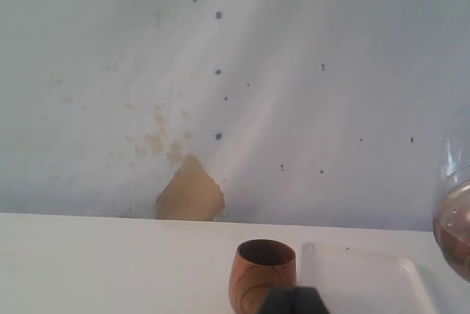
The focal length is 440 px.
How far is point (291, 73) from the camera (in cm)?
58.8
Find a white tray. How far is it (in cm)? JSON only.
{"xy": [373, 292], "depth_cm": 49.4}
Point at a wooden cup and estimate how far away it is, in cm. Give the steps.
Pixel: (251, 282)
Opposite edges: (231, 277), (295, 285)
Size in pixels = √((295 - 231)² + (285 - 277)²) = 64 px
True size ≈ 6.0 cm
Distance from the camera = focal length × true size / size in pixels = 440 × 6.0 / 64 = 41.2 cm
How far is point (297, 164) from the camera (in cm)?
63.7
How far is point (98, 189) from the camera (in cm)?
60.7
